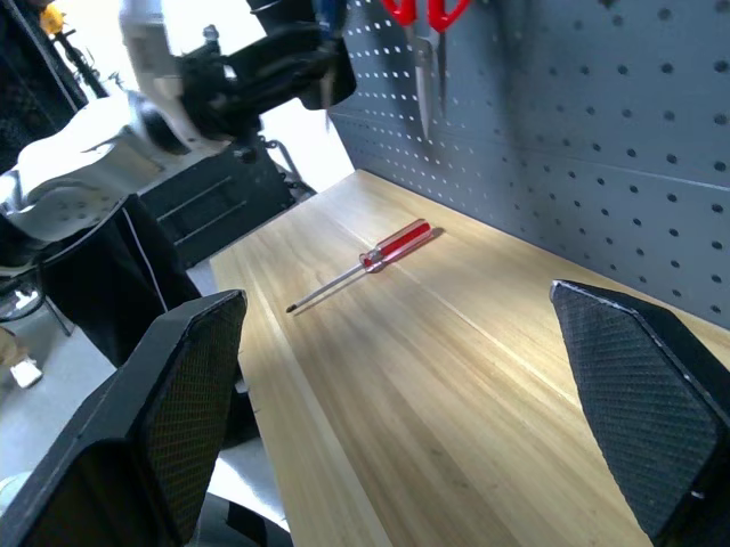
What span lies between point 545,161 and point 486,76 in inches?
3.03

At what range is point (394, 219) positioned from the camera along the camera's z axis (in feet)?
1.804

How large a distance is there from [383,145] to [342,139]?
174 mm

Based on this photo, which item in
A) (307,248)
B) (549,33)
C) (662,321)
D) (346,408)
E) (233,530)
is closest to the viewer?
(662,321)

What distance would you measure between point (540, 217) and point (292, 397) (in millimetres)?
256

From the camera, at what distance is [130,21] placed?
0.721 feet

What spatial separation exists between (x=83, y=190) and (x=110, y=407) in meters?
0.295

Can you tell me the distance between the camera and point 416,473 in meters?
0.271

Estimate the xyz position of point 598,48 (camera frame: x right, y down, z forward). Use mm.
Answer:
(130, -122, 241)

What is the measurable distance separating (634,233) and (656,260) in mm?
22

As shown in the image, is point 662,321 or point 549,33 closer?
point 662,321

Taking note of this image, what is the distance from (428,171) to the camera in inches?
20.71

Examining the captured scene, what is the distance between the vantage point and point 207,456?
0.076 metres

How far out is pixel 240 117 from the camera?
29.1cm

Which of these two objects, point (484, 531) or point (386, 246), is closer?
point (484, 531)

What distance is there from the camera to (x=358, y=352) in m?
0.381

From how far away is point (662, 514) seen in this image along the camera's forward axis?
0.219 feet

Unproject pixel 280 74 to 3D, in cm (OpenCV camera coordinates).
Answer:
(-5.0, -12.6, 28.5)

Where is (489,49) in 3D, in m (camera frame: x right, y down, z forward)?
(0.092, -0.157, 0.313)

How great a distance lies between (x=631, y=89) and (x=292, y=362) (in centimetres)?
32.3

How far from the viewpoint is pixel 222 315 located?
8.9 cm

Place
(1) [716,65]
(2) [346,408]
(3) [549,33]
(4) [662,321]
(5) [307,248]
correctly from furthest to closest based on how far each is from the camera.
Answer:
(5) [307,248] > (2) [346,408] > (3) [549,33] > (1) [716,65] > (4) [662,321]

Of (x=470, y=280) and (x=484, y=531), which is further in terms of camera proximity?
(x=470, y=280)
